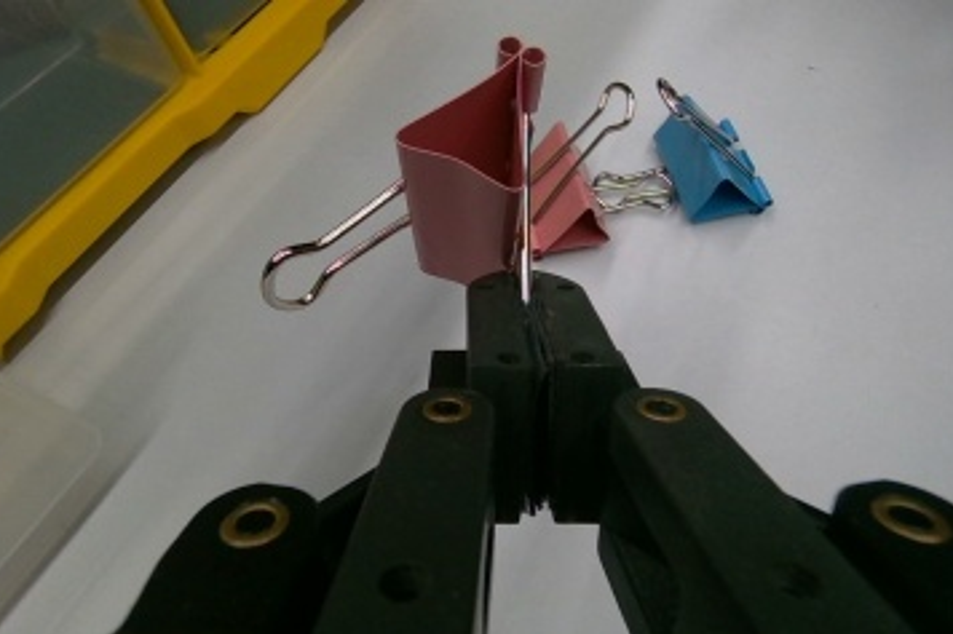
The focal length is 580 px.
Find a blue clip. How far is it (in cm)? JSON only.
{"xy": [721, 188], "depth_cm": 19.8}
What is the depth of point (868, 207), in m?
0.198
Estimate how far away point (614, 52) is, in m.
0.252
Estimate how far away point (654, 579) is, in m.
0.068
